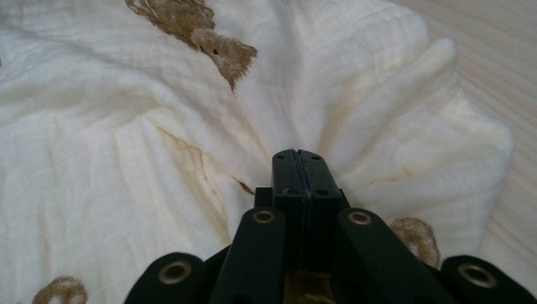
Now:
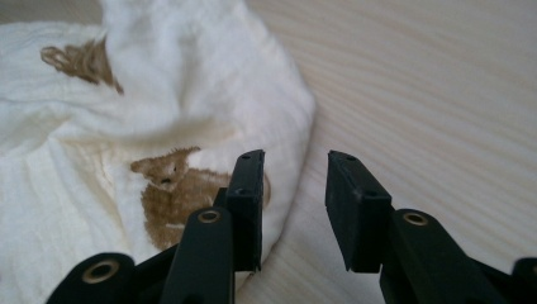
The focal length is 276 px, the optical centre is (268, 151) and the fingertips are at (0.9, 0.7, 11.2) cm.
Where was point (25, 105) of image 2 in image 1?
[121, 73]
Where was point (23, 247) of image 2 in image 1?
[112, 254]
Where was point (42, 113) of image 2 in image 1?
[139, 91]
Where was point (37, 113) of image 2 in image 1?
[134, 89]
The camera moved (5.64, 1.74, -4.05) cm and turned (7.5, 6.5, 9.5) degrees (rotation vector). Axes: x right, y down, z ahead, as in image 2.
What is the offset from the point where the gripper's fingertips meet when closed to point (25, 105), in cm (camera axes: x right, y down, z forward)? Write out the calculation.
Same point in image 1: (121, 73)
Lens distortion: small
With the camera's turn undone = (121, 73) rotated by (-7.5, -6.5, -9.5) degrees = (73, 135)
Disparity in x = 73 - 25 = 48 px
Pixels from centre = 73 - 268 = -195 px
Depth = (focal length × move right - pixels from centre × move ahead) / disparity = (276 × 5.64 - (-195) × (-4.05)) / 48 = (1556.64 - 789.75) / 48 = 766.89 / 48 = 16.0 cm
Right of the camera = (x - centre x) × depth / focal length = (25 - 268) × 16.0 / 276 = -14.1 cm
Down from the camera = (y - centre y) × depth / focal length = (105 - 151) × 16.0 / 276 = -2.7 cm
Offset = (right, down, depth) - fingertips = (-14.1, -2.7, 16.0) - (0.9, 0.7, 11.2) = (-15.0, -3.4, 4.8) cm
Between the fingers? no
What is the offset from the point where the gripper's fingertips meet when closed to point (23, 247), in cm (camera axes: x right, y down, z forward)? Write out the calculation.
Same point in image 1: (112, 254)
Lens distortion: small
With the camera's turn undone = (112, 254) rotated by (-7.5, -6.5, -9.5) degrees = (81, 339)
Disparity in y = 339 - 247 = 92 px
Pixels from centre = 339 - 151 = 188 px
Depth = (focal length × move down - pixels from centre × move ahead) / disparity = (276 × 1.74 - 188 × (-4.05)) / 92 = (480.24 - (-761.4)) / 92 = 1241.64 / 92 = 13.5 cm
Right of the camera = (x - centre x) × depth / focal length = (23 - 268) × 13.5 / 276 = -12.0 cm
Down from the camera = (y - centre y) × depth / focal length = (247 - 151) × 13.5 / 276 = 4.7 cm
Offset = (right, down, depth) - fingertips = (-12.0, 4.7, 13.5) - (0.9, 0.7, 11.2) = (-12.9, 4.0, 2.3) cm
Between the fingers? no
